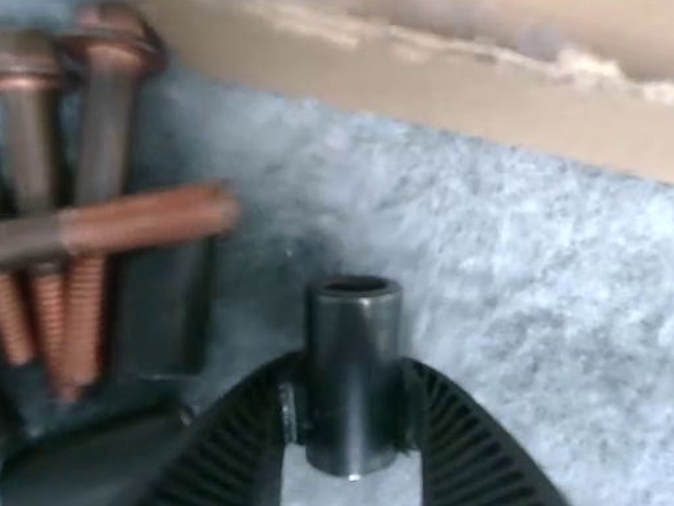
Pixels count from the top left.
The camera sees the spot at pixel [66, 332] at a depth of 13 cm.
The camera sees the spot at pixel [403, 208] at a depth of 13 cm.
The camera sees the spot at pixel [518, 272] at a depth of 13 cm.
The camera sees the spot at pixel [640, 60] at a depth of 13 cm.
